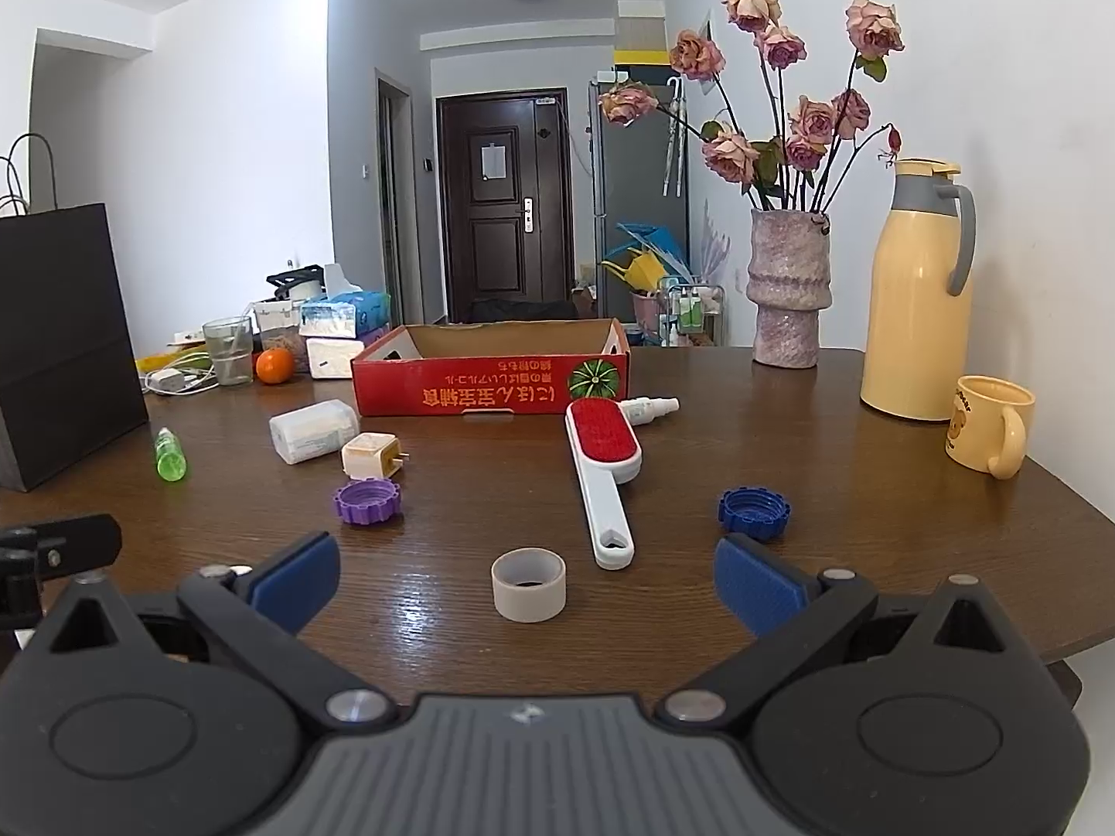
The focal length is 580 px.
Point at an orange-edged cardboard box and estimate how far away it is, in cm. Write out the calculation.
Position in the image: (508, 364)
Opposite edges: (353, 373), (628, 365)
Apparent size = sqrt((628 - 353)^2 + (373 - 365)^2) = 275 px
Physical size ≈ 32.6 cm
Distance from the camera = focal length * physical size / apparent size = 580 * 32.6 / 275 = 68.8 cm
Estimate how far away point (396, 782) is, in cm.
4.4
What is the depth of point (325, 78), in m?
2.703
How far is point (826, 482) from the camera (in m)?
0.469
